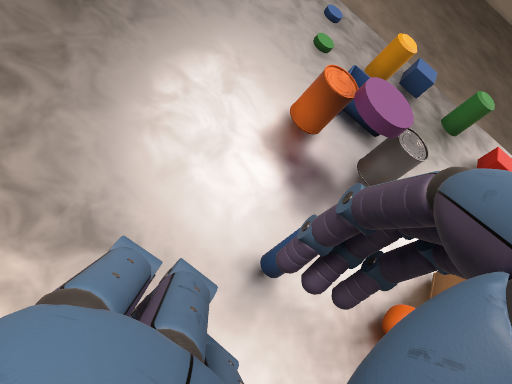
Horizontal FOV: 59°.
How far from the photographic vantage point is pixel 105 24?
1.933 ft

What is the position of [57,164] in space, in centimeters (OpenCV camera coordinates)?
(-20.2, -2.8, 45.8)

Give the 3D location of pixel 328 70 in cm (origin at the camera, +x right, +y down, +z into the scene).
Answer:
(10.5, -17.5, 64.9)

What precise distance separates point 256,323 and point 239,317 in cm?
2.1

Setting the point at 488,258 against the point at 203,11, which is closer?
the point at 488,258

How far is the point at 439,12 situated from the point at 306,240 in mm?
4211

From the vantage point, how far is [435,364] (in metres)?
0.08

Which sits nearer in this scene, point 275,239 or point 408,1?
point 275,239

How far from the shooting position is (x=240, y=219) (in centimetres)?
54.3

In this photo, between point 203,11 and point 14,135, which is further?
point 203,11

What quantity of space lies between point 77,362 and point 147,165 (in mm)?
463

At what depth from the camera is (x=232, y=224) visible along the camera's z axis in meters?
0.53

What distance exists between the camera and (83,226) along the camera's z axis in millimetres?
439

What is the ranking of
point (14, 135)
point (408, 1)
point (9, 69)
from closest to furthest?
point (14, 135) → point (9, 69) → point (408, 1)

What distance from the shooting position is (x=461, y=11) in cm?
413.6

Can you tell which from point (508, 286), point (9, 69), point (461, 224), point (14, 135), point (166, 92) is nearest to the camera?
point (508, 286)

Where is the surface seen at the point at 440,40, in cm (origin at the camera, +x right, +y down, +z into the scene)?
(143.5, -117.9, 350.0)

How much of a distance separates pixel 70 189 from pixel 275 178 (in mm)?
265

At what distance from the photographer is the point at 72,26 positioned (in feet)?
1.83

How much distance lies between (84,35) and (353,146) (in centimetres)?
43.2

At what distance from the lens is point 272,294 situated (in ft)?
1.68

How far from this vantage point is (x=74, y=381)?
0.06 metres
